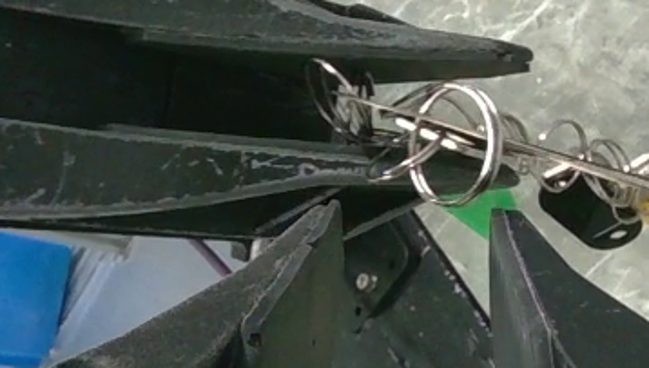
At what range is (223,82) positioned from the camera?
0.665 feet

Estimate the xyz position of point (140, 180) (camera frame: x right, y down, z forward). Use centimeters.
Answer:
(-4.0, -0.1, 18.1)

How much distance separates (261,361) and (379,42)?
0.096 m

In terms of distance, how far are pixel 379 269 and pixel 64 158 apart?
351 millimetres

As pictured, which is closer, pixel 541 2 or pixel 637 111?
pixel 637 111

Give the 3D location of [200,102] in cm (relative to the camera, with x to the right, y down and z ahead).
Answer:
(-3.0, -2.1, 20.3)

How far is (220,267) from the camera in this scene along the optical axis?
68.5cm

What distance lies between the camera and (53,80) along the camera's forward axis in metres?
0.190

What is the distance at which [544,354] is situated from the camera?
7.6 centimetres

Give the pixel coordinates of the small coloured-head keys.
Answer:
[593, 214]

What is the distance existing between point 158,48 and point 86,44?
0.016 metres

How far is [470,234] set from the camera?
465 millimetres

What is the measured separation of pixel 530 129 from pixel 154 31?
1.006 ft

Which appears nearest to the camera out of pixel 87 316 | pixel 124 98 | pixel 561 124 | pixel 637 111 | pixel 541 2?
pixel 124 98

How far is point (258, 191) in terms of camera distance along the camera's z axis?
0.582 feet

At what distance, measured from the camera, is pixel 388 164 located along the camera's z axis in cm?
17.0

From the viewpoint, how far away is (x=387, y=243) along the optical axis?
51.6 centimetres

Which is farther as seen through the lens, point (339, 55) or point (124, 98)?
point (124, 98)
